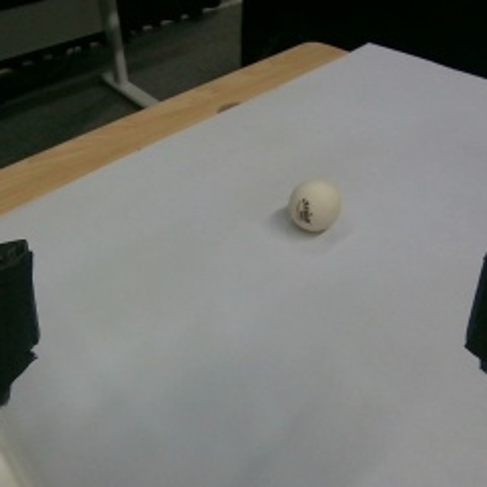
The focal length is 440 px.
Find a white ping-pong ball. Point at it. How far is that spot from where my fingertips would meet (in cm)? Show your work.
Where the fingertips would meet: at (248, 273), depth ≈ 11.4 cm
White ping-pong ball: at (313, 201), depth ≈ 32.8 cm
Forward = object depth - fingertip depth = 32.8 - 11.4 = 21.4 cm
Right of the fingertips ≈ 6.6 cm
Down from the fingertips ≈ -3.9 cm
Total distance = √(forward² + right² + down²) = √(21.4² + 6.6² + (-3.9)²) = 22.7 cm
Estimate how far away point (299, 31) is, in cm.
146.7
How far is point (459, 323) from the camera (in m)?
0.288
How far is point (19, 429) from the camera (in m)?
0.239
